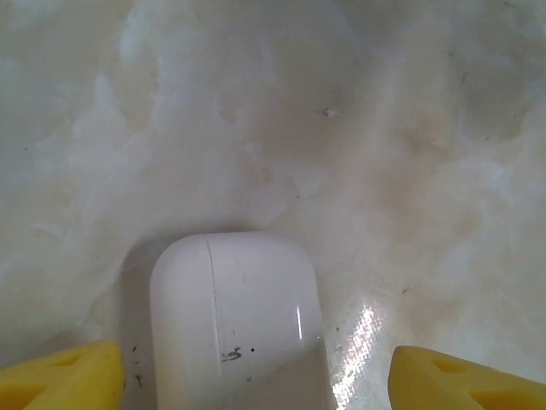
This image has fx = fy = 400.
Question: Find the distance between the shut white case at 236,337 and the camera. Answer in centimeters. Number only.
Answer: 9.2

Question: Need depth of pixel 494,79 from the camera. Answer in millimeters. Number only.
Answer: 164

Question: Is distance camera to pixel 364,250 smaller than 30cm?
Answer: yep

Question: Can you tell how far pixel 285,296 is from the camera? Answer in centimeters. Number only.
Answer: 9.9

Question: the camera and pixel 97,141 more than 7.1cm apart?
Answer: yep

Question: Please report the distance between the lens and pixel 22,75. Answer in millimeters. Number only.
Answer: 112

